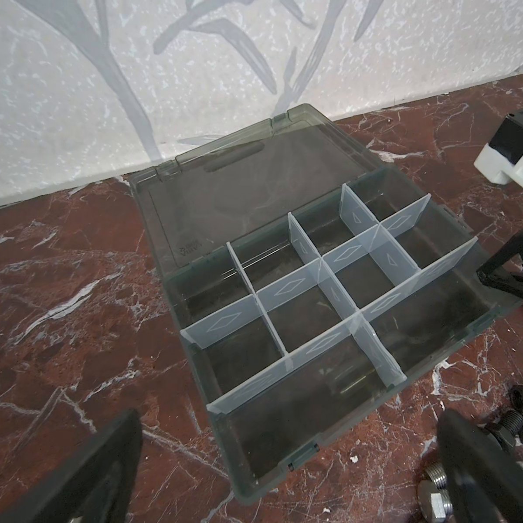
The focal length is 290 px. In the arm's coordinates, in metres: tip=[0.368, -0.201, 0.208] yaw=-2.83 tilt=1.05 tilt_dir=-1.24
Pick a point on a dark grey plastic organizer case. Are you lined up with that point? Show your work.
Dark grey plastic organizer case: pixel (347, 303)
Spot straight below the gripper: (295, 451)
Error right in the image ≈ 0.050 m
Error up in the image ≈ 0.108 m
Image right, in the arm's axes = (cos(yaw), sin(yaw)) = (cos(-2.83), sin(-2.83)) = (-0.952, -0.307)
Image up, in the arm's axes = (-sin(yaw), cos(yaw)) = (0.307, -0.952)
Move = error right × image right + error up × image up = 0.050 × (-0.952, -0.307) + 0.108 × (0.307, -0.952) = (-0.014, -0.118) m
New position = tip + move = (0.368, -0.201) + (-0.014, -0.118) = (0.354, -0.319) m
Length of the move = √((-0.014)² + (-0.118)²) = 0.119 m
Lined up (within 0.02 m)? 0.119 ≥ 0.02, so no
